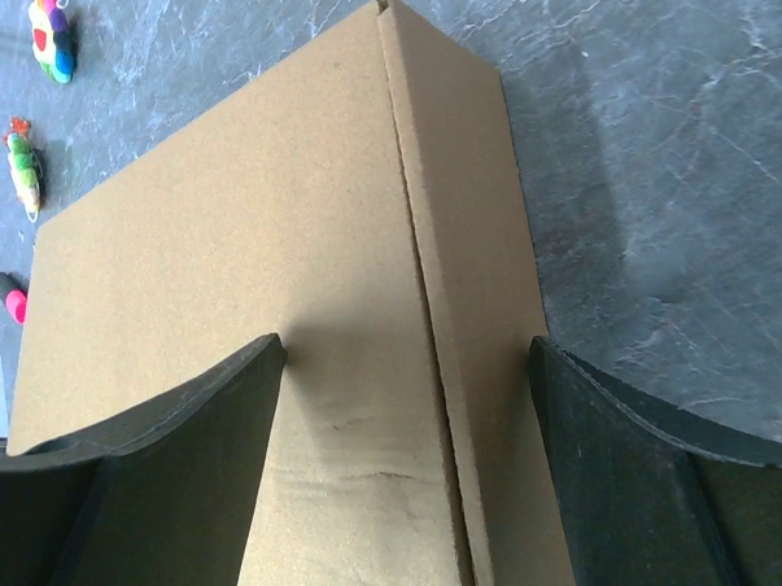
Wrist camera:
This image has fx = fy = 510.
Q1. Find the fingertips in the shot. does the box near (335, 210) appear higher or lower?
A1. higher

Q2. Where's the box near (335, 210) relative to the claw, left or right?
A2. left

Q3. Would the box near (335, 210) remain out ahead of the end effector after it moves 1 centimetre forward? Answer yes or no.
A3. yes

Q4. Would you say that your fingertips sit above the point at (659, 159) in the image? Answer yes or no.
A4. no

